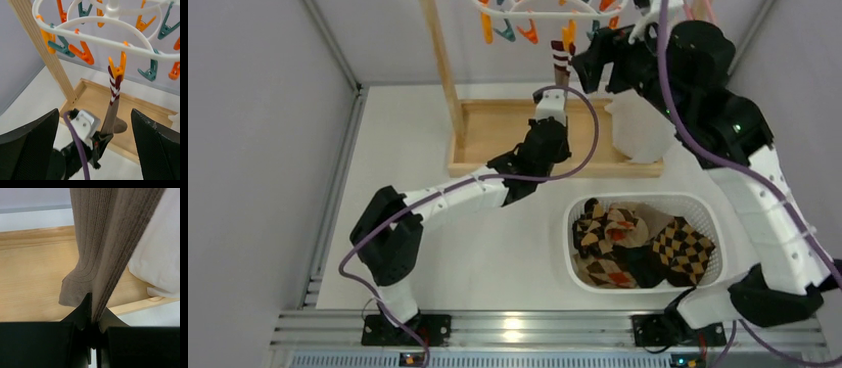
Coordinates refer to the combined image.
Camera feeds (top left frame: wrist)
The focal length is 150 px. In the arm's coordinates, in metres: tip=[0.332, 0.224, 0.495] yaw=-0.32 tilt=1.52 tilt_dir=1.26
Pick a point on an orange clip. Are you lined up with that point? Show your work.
Orange clip: pixel (117, 68)
Spot straight below the gripper: (113, 175)
Gap right in the image ~ 0.032 m
Gap up in the image ~ 0.110 m
Image right, in the arm's axes = (cos(yaw), sin(yaw)) = (cos(-0.32), sin(-0.32)) = (0.949, -0.315)
Image up, in the arm's axes = (-sin(yaw), cos(yaw)) = (0.315, 0.949)
Move = gap right * image right + gap up * image up = 0.032 * (0.949, -0.315) + 0.110 * (0.315, 0.949) = (0.065, 0.094) m
Goal = tip + move = (0.332, 0.224) + (0.065, 0.094) = (0.397, 0.318) m
Length of the move = sqrt(0.065**2 + 0.094**2) = 0.114 m
Lined up (within 0.02 m)? 0.114 >= 0.02, so no
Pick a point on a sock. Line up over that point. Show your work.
Sock: pixel (110, 112)
Spot straight below the gripper: (113, 175)
Gap right in the image ~ 0.012 m (as if seen from straight overhead; perspective puts the point's pixel left of the landing spot)
Gap up in the image ~ 0.082 m
Image right, in the arm's axes = (cos(yaw), sin(yaw)) = (cos(-0.32), sin(-0.32)) = (0.949, -0.315)
Image up, in the arm's axes = (-sin(yaw), cos(yaw)) = (0.315, 0.949)
Move = gap right * image right + gap up * image up = 0.012 * (0.949, -0.315) + 0.082 * (0.315, 0.949) = (0.037, 0.074) m
Goal = tip + move = (0.332, 0.224) + (0.037, 0.074) = (0.369, 0.298) m
Length of the move = sqrt(0.037**2 + 0.074**2) = 0.083 m
Lined up already (within 0.02 m)? 0.083 >= 0.02, so no
